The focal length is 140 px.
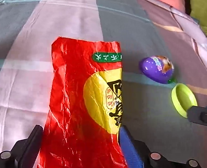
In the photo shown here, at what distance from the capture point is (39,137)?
93 mm

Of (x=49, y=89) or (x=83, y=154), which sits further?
(x=49, y=89)

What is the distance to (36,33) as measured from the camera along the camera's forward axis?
0.188 metres

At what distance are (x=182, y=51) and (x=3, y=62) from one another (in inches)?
14.39

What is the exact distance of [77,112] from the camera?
12.3 cm

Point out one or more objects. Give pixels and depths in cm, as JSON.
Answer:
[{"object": "red wrapper", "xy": [83, 127], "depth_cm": 11.9}]

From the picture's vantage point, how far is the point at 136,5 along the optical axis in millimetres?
385

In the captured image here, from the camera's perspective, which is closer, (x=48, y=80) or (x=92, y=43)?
(x=48, y=80)

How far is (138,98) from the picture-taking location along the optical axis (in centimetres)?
17.3

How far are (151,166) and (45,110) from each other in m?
0.106

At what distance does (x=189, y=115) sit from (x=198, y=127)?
70 millimetres

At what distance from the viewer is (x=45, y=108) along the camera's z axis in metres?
0.128

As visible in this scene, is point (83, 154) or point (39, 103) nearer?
point (83, 154)

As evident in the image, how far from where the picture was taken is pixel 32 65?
152mm

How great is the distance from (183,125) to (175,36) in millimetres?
274

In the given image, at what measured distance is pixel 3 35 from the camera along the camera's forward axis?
17.0 centimetres

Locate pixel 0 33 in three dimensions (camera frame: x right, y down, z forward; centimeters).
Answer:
(-15.8, -8.5, 17.0)

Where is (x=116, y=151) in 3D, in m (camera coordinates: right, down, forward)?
(0.013, 0.060, 0.115)
